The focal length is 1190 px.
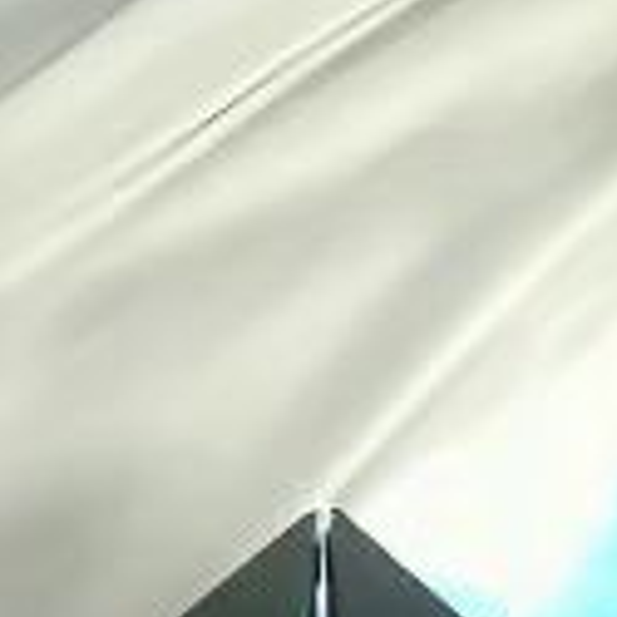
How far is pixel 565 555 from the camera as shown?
319 millimetres

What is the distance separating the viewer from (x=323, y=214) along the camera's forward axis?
0.251 m

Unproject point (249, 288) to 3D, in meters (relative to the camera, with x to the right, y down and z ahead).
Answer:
(-0.012, -0.004, 0.251)

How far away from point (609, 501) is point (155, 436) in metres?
0.132

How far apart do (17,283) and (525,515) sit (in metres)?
0.149

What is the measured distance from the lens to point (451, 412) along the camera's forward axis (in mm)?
285

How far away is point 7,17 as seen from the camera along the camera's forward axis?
8.38 inches

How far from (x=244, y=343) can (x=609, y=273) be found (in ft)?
0.306

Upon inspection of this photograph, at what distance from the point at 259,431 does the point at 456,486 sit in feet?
0.194

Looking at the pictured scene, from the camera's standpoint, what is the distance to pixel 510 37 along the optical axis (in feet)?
0.827

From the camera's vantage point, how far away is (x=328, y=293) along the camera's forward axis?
259mm

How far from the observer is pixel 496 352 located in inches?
11.15

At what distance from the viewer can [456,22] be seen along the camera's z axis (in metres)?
0.246

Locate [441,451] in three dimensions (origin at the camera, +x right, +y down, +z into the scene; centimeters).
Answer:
(3.3, 3.5, 28.8)

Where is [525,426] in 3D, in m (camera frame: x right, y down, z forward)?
(0.054, 0.030, 0.296)

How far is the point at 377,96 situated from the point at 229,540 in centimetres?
10.6

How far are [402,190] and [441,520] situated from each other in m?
0.090

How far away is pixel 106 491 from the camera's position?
25.7cm
